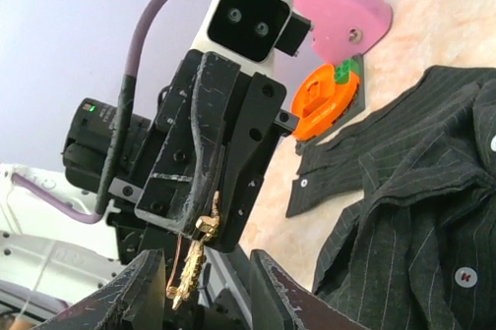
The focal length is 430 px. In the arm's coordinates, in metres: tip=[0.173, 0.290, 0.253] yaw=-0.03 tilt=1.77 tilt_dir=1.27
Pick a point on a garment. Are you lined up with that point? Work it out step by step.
Garment: at (477, 253)
Where the gripper would land, going straight down: below the picture
Error right in the picture: about 0.049 m
Error up in the picture: about 0.068 m
Picture right, in the arm's axes = (cos(yaw), sin(yaw)) = (cos(-0.03), sin(-0.03)) = (1.000, -0.030)
Picture up, in the arm's axes = (-sin(yaw), cos(yaw)) = (0.030, 1.000)
Move = error right * picture right + error up * picture up = 0.049 * (1.000, -0.030) + 0.068 * (0.030, 1.000) = (0.051, 0.067) m
Target = tip + move = (0.173, 0.290) + (0.051, 0.067) = (0.224, 0.357) m
Distance to move = sqrt(0.051^2 + 0.067^2) = 0.084 m
Lined up (within 0.02 m)? 0.084 >= 0.02, so no
